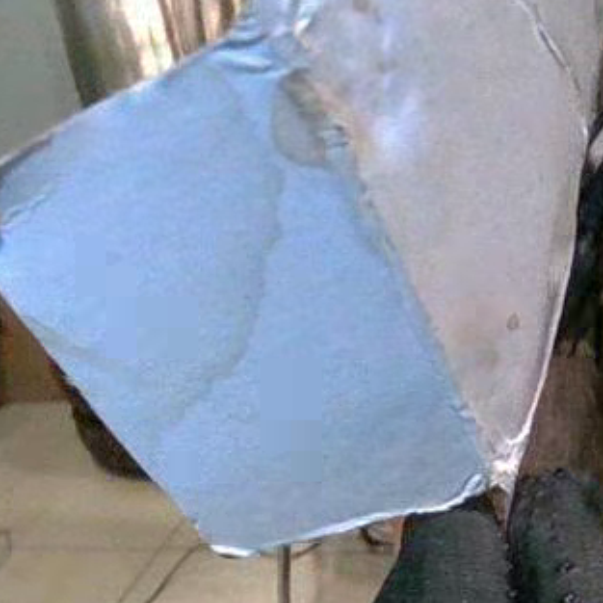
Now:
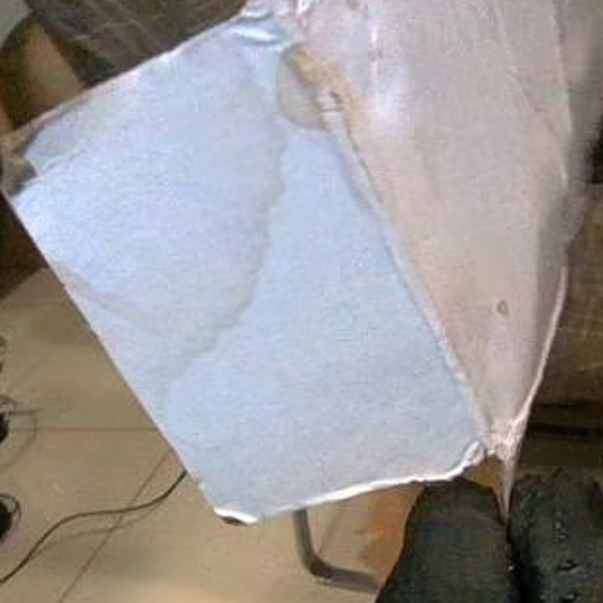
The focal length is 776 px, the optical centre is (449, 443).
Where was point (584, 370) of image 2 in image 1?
hidden
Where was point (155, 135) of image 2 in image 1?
moved
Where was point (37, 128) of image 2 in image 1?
on the gripper
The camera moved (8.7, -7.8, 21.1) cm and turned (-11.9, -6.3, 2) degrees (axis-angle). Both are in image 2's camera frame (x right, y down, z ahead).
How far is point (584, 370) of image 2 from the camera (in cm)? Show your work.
Match in image 1: hidden, so can't triangulate
Depth ≈ 74.5 cm
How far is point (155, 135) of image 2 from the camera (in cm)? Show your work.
Match in image 1: it moved, so can't triangulate
Depth ≈ 7.0 cm
